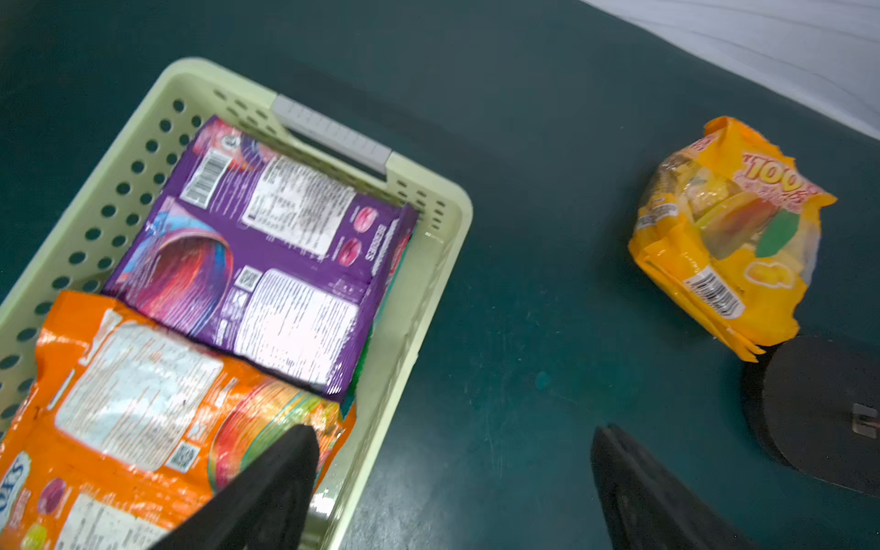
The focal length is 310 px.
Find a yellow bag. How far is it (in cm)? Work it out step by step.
Pixel: (728, 230)
Edges: (679, 305), (797, 171)
Apparent span = sqrt((797 - 679)**2 + (305 - 171)**2) = 179 px
True span ~ 14.7 cm
Distance = focal length * true span / apparent span = 310 * 14.7 / 179 = 25.5 cm
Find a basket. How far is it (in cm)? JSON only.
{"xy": [197, 90], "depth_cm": 20.7}
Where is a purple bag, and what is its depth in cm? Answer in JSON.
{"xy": [258, 264], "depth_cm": 20.4}
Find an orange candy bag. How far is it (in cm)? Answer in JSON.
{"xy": [145, 417], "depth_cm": 18.0}
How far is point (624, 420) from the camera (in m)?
0.283
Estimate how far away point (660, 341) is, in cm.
30.0
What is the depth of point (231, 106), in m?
0.218
